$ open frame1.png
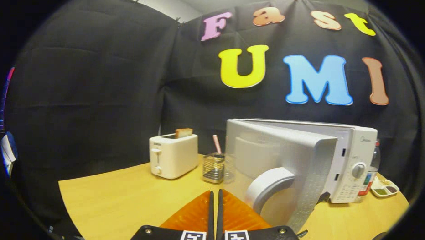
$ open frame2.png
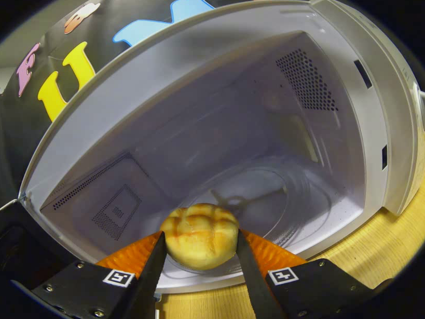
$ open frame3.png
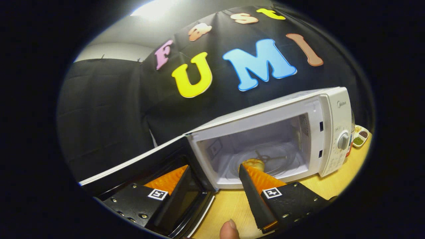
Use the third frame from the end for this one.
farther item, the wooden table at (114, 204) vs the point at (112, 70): the point at (112, 70)
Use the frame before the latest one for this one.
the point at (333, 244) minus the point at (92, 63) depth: -22.8 centimetres
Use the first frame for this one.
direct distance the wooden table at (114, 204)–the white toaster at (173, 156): 28.1 centimetres
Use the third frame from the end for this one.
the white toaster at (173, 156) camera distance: 49.6 centimetres
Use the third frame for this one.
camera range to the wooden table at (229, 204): 21.3 centimetres
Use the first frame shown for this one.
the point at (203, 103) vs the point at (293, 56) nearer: the point at (293, 56)
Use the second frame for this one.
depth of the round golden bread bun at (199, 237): 11.1 centimetres
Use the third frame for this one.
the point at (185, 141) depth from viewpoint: 23.3 centimetres
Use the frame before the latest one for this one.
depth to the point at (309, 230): 13.8 centimetres
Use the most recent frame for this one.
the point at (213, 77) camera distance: 57.7 centimetres
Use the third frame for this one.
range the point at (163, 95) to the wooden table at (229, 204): 85.7 centimetres
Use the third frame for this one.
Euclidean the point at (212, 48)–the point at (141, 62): 99.5 centimetres
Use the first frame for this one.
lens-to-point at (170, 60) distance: 109.2 centimetres
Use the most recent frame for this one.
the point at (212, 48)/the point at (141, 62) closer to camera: the point at (212, 48)
